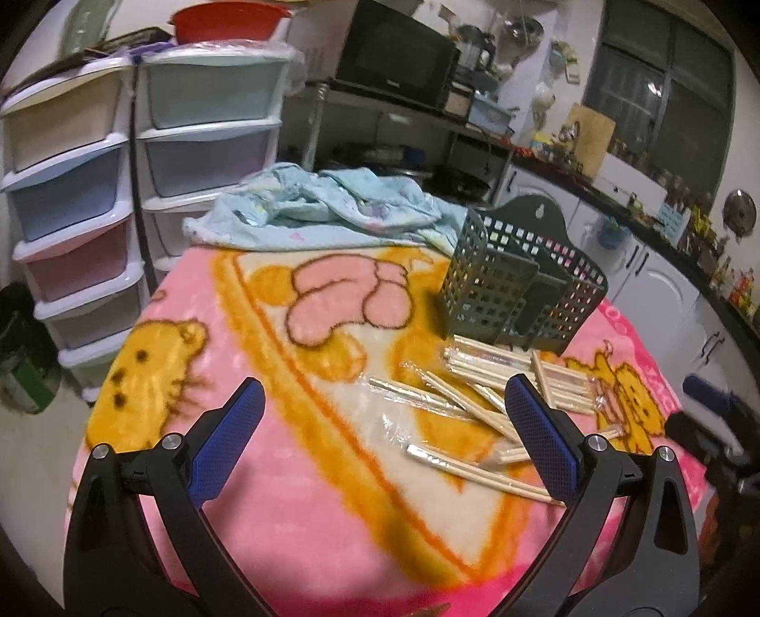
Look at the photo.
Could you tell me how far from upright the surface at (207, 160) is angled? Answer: 8°
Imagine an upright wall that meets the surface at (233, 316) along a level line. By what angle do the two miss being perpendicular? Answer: 0°
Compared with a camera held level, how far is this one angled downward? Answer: 38°
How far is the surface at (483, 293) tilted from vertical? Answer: 0°
